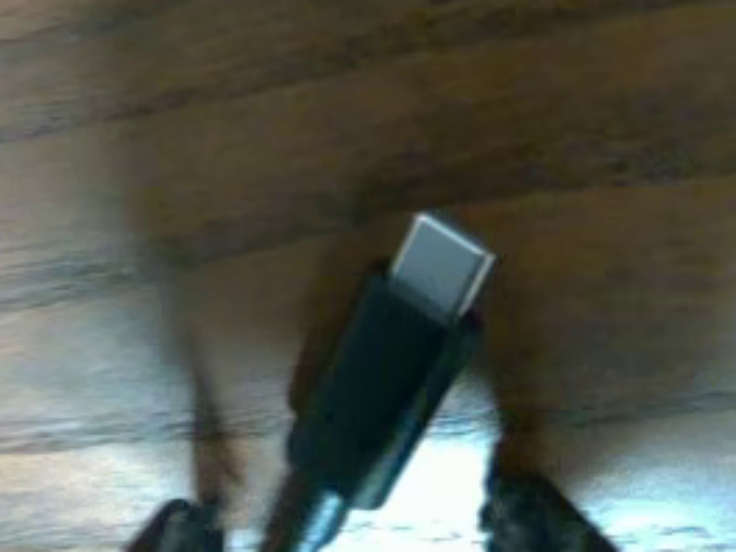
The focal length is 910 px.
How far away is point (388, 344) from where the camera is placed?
0.275ft

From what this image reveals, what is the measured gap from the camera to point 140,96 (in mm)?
84

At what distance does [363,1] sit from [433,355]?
3.2 cm

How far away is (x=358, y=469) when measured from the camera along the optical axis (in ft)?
0.289

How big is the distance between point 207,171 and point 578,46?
1.41 inches

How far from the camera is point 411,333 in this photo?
0.272ft

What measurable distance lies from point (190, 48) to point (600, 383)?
2.00 inches

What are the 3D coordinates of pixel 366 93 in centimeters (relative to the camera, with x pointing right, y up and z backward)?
(0.0, 1.7, -8.2)

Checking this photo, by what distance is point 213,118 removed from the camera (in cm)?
8.4

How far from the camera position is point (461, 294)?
0.271ft

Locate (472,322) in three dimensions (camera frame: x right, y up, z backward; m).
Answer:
(0.010, -0.004, -0.084)

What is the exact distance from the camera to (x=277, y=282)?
0.090 metres

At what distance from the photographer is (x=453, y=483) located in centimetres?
9.7

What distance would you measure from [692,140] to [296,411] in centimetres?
4.7

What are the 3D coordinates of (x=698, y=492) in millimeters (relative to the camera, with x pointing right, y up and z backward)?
(33, -22, -94)

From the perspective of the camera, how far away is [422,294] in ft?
0.272
